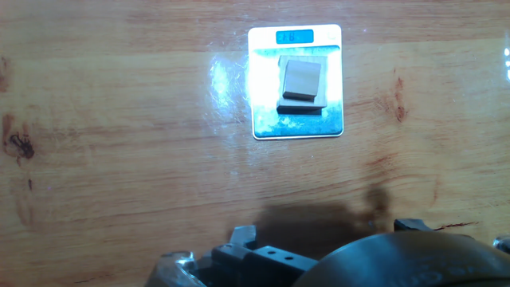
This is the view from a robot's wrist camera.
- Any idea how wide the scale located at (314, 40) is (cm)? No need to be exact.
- I'd estimate 11 centimetres.
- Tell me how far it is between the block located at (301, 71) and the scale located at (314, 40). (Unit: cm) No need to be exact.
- ~10 centimetres
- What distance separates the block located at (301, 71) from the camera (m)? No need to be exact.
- Depth: 0.33 metres.
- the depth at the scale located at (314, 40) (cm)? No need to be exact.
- Close to 41 centimetres.
